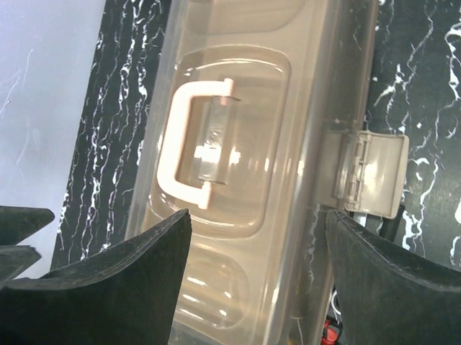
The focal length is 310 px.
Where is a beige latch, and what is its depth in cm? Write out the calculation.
Position in the image: (378, 163)
Opposite edges: (369, 213), (381, 134)
Size in pixels = sqrt((381 - 369)**2 + (213 - 134)**2) = 80 px
Physical size ~ 8.7 cm
Distance = focal length * physical size / size in pixels = 310 * 8.7 / 80 = 33.7 cm
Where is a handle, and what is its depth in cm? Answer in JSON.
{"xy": [196, 89], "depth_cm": 29.9}
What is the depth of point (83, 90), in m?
0.728
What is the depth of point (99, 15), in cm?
72.7
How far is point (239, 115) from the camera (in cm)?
28.1
